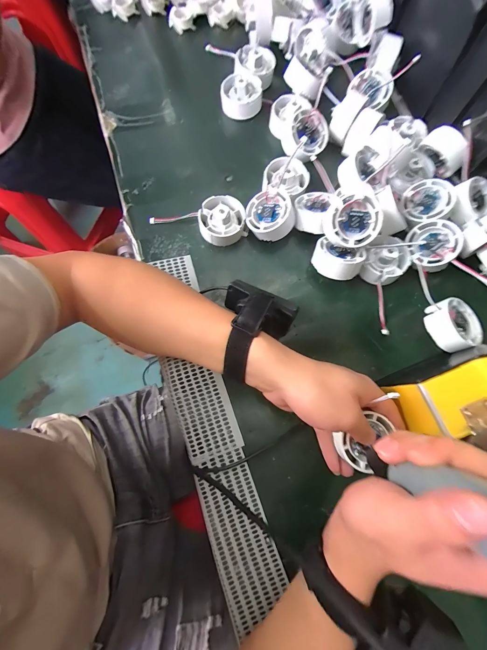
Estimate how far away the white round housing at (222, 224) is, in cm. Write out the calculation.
Endpoints: (221, 195), (221, 247)
True size ≈ 6.2 cm
Size in the image = 247 - 195 = 52 px
Focal length ≈ 290 px
Depth = focal length * true size / size in the image = 290 * 6.2 / 52 = 34.6 cm
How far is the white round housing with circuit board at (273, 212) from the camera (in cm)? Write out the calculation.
Endpoints: (272, 188), (272, 242)
True size ≈ 6.3 cm
Size in the image = 242 - 188 = 54 px
Depth = focal length * true size / size in the image = 290 * 6.3 / 54 = 33.8 cm
